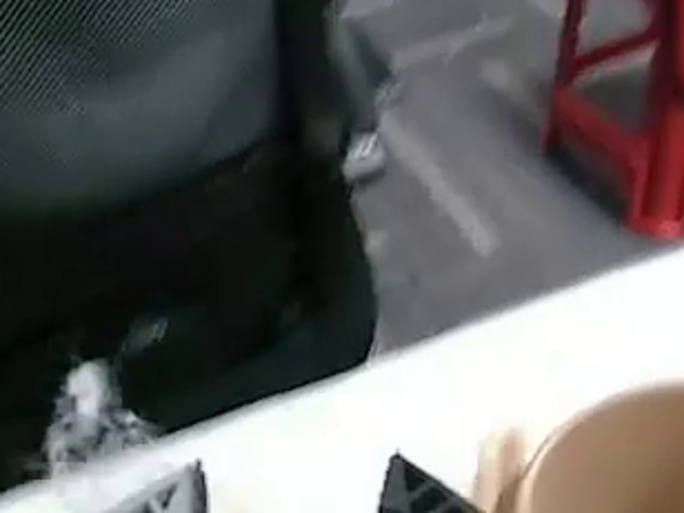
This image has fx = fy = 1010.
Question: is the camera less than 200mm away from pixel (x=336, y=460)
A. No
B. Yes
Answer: A

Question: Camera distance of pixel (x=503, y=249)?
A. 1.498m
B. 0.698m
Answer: A

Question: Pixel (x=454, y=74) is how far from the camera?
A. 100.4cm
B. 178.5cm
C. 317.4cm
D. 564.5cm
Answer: B

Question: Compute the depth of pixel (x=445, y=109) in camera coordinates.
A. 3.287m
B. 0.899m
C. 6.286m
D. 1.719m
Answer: D

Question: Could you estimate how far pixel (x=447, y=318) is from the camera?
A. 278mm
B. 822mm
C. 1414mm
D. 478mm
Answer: C

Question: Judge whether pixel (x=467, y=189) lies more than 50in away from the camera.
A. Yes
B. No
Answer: A

